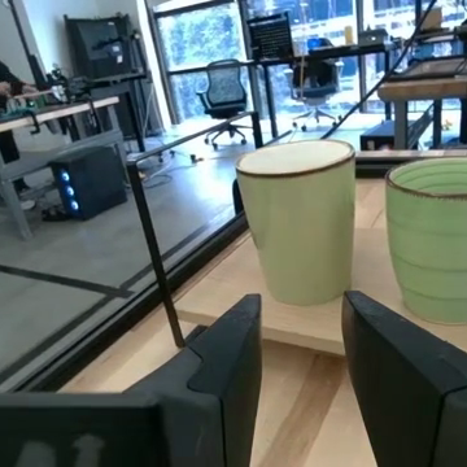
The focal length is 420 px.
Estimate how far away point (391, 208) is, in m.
0.286
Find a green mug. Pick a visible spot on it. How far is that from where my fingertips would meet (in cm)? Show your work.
Where the fingertips would meet: at (300, 311), depth ≈ 11.0 cm
Green mug: at (454, 253), depth ≈ 26.7 cm
Ahead = object depth - fingertip depth = 26.7 - 11.0 = 15.7 cm
Right of the fingertips ≈ 11.3 cm
Down from the fingertips ≈ -0.9 cm
Straight-line distance = √(ahead² + right² + down²) = √(15.7² + 11.3² + (-0.9)²) = 19.4 cm
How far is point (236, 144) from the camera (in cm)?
507.7
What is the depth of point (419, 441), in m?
0.066
